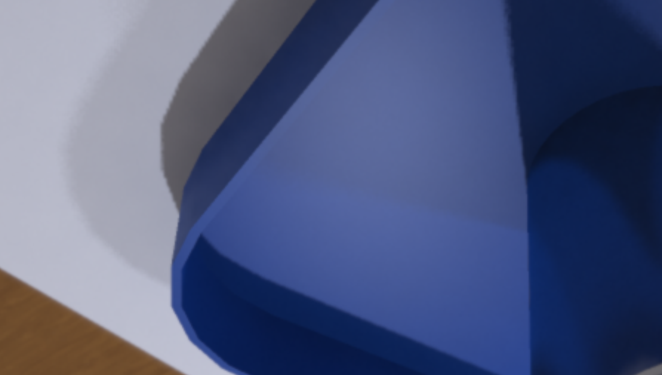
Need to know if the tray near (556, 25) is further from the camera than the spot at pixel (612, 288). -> Yes.
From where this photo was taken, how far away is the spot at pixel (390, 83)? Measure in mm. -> 211 millimeters.
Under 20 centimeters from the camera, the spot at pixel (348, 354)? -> No.
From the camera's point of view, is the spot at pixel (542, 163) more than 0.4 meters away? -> No.
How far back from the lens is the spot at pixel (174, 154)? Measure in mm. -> 231 millimeters.
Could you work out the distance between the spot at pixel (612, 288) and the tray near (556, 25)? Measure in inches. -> 2.6 inches.
